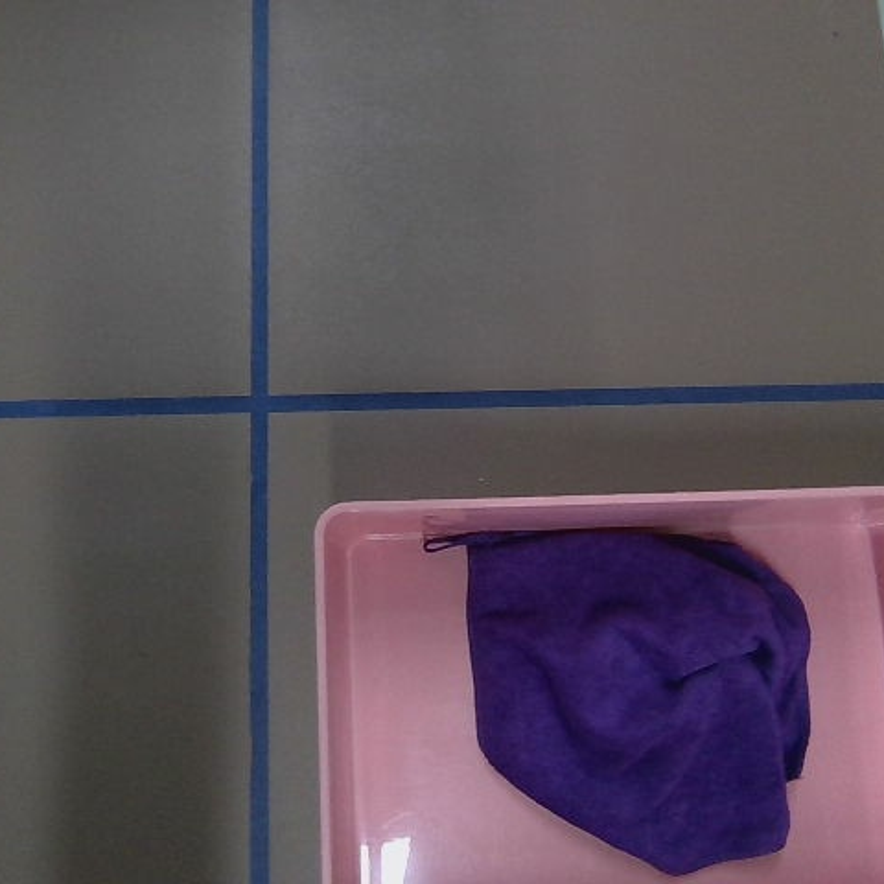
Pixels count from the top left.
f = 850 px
Input: Which side should I shove the purple cloth @ 641,658 from, right or left, so it slides out of the frame across the more distant side edge?
Output: right
Input: Which way, right or left, is the correct direction to pan the camera to centre the purple cloth @ 641,658?
Output: right
